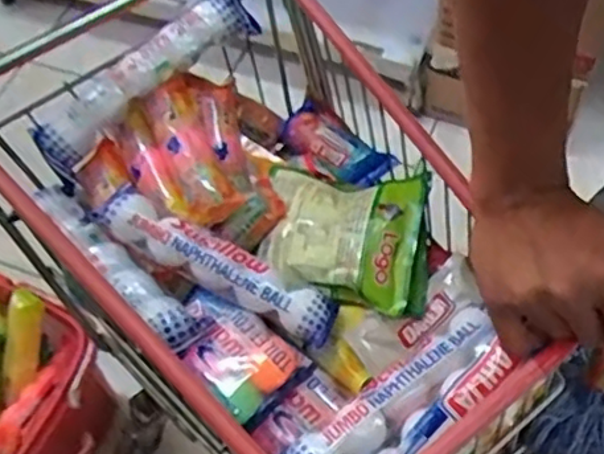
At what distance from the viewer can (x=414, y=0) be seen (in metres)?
1.416

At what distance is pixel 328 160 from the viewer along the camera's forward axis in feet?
2.153

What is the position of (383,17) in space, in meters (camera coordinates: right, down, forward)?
(0.154, -0.390, 1.379)

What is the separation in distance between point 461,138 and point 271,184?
2.273 feet

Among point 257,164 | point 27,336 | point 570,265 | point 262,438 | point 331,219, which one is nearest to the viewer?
point 570,265

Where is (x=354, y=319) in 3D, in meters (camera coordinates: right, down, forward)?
(0.041, 0.071, 0.563)

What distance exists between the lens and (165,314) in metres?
0.531

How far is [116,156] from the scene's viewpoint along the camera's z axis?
647 millimetres

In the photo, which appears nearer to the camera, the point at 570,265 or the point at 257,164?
the point at 570,265

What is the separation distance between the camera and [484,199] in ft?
1.571

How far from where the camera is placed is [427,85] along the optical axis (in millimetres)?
1207

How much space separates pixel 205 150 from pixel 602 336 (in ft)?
1.104

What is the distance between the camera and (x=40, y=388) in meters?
0.914

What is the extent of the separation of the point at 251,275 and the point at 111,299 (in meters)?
0.102

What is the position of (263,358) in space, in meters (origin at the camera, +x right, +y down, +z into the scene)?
(-0.027, 0.093, 0.528)

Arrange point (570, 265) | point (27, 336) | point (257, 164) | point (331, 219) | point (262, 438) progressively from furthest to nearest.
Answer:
1. point (27, 336)
2. point (257, 164)
3. point (331, 219)
4. point (262, 438)
5. point (570, 265)

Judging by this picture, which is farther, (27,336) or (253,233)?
(27,336)

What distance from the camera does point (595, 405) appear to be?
57.3cm

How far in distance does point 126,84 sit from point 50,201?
0.369 feet

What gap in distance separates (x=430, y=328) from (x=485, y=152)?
0.163 meters

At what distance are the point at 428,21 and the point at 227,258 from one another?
40.52 inches

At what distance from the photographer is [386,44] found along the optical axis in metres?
1.379
